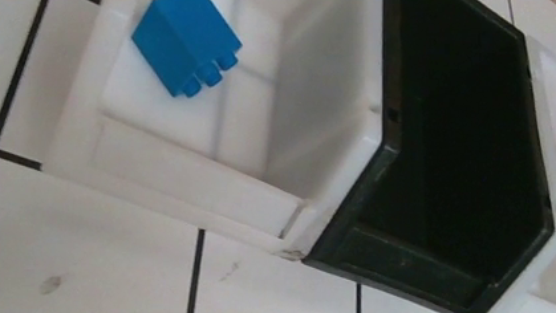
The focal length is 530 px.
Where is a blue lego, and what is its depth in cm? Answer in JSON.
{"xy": [182, 35], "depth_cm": 24.6}
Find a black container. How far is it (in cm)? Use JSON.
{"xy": [445, 216], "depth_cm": 33.1}
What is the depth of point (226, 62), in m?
0.26
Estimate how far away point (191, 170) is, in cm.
21.2
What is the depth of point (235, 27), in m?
0.31
